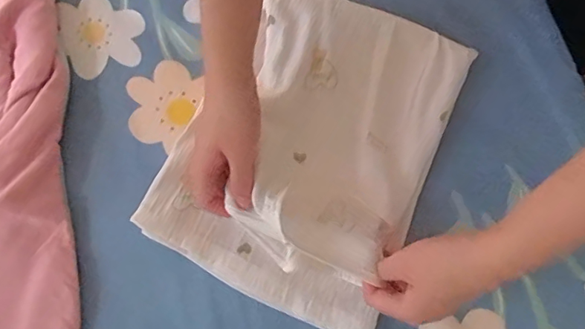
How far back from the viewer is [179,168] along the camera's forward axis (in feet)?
1.45

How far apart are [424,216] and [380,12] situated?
0.638 ft

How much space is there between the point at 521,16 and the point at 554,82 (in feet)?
0.25

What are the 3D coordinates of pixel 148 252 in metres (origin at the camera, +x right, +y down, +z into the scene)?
(-0.128, 0.079, 0.441)

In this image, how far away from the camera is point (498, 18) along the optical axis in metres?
0.50

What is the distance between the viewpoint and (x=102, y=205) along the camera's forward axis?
17.67 inches

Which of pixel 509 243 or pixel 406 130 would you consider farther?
pixel 406 130

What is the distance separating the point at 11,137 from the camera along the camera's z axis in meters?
0.43

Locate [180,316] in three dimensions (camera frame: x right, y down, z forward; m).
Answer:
(-0.098, 0.133, 0.433)

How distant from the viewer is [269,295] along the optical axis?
420mm

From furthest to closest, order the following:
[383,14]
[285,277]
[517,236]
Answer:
[383,14]
[285,277]
[517,236]

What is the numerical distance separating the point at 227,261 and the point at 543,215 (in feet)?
0.82

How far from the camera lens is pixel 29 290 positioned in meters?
0.42

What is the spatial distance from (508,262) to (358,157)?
0.538ft

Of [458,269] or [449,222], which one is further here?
[449,222]

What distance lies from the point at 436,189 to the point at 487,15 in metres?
0.19

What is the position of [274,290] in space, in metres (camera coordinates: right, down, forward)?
(-0.015, 0.107, 0.422)

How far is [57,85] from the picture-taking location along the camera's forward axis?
45.7 centimetres

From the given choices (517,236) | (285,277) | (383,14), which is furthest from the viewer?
(383,14)

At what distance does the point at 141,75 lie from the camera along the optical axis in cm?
48.4

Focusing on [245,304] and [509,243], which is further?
[245,304]

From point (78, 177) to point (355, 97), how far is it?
0.27 metres

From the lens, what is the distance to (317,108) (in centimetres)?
44.8
